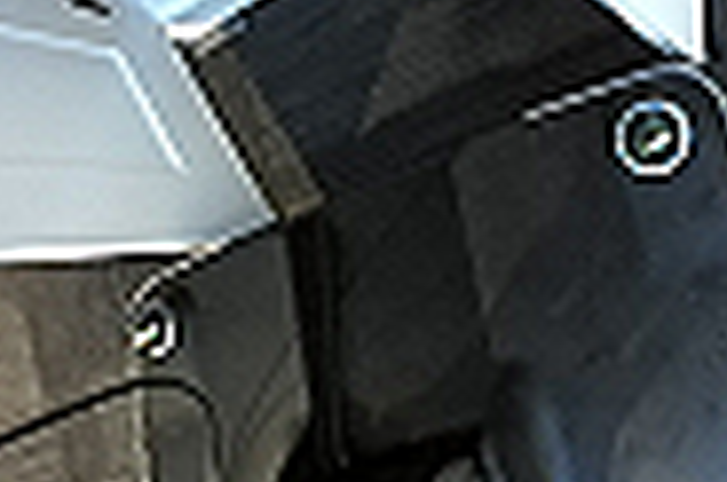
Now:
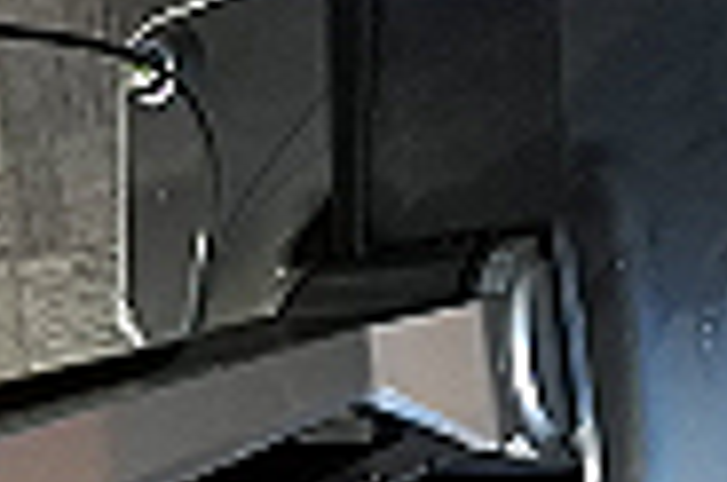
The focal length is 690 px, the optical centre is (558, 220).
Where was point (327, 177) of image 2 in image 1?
[306, 406]
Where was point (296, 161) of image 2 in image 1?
[277, 397]
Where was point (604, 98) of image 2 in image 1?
[514, 323]
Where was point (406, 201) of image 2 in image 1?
[374, 417]
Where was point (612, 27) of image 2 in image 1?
[512, 263]
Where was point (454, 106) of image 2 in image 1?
[403, 330]
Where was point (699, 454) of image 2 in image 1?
out of view
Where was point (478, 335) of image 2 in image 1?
out of view
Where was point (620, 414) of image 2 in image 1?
out of view
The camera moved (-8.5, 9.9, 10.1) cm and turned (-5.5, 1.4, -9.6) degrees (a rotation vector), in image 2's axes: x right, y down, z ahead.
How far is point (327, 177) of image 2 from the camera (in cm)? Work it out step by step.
Same point in image 1: (306, 406)
Lens distortion: small
With the camera's turn undone = (306, 406) rotated by (5.5, -1.4, 9.6) degrees = (270, 293)
Disparity in y = 293 - 177 = 116 px
Pixels from centre = 293 - 220 = 73 px
Depth = (focal length × move down - pixels from centre × move ahead) / disparity = (690 × 9.9 - 73 × 10.1) / 116 = (6831 - 737.3) / 116 = 6093.7 / 116 = 52.5 cm
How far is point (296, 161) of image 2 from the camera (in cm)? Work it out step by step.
Same point in image 1: (277, 397)
Lens distortion: small
With the camera's turn undone = (277, 397) rotated by (5.5, -1.4, 9.6) degrees = (242, 280)
Disparity in y = 280 - 161 = 119 px
Pixels from centre = 280 - 220 = 60 px
Depth = (focal length × move down - pixels from centre × move ahead) / disparity = (690 × 9.9 - 60 × 10.1) / 119 = (6831 - 606) / 119 = 6225 / 119 = 52.3 cm
